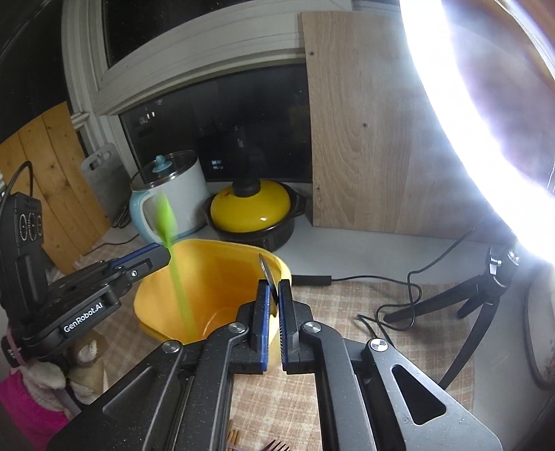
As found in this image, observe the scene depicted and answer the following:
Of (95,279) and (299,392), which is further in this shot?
(299,392)

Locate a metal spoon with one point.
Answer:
(266, 269)

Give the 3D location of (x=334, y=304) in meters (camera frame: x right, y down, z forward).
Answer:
(0.089, 0.108, 0.294)

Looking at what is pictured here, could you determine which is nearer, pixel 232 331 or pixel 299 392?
pixel 232 331

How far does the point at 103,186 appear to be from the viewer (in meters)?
0.502

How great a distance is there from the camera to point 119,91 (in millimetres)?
361

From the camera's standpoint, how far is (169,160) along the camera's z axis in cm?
42.9

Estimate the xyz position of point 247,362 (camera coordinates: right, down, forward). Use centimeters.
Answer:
(-0.9, 4.5, 6.3)

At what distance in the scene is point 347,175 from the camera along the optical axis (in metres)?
0.347

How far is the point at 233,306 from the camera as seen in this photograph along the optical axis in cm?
27.0

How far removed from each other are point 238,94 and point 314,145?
0.225 m

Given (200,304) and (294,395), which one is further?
(200,304)

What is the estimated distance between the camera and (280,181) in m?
0.533

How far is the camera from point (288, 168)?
50.2 cm

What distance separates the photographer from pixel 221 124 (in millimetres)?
460

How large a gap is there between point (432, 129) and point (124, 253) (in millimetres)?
697

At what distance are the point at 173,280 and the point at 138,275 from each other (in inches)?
3.24

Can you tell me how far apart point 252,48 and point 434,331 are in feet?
1.789

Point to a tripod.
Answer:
[486,291]
